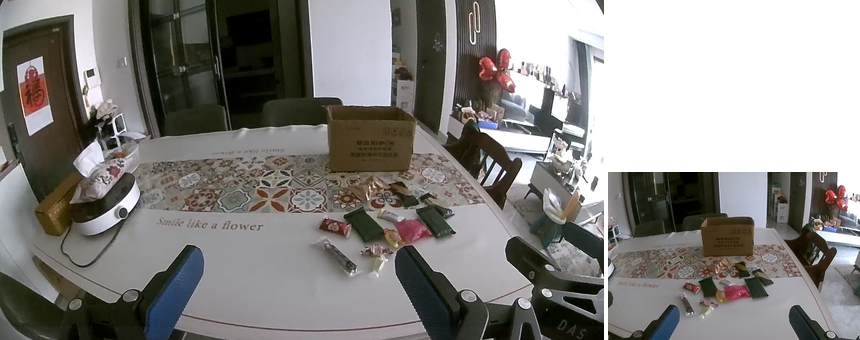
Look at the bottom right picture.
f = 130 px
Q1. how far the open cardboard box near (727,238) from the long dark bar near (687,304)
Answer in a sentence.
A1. The vector from the open cardboard box near (727,238) to the long dark bar near (687,304) has a length of 0.328 m.

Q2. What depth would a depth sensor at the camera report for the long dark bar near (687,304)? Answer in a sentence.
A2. From the look of it, the long dark bar near (687,304) is 0.368 m from the camera.

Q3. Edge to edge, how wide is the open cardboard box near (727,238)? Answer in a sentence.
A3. The real-world width of the open cardboard box near (727,238) is close to 0.228 m.

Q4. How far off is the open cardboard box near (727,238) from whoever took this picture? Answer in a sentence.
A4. From the lens, the open cardboard box near (727,238) is about 0.568 m away.

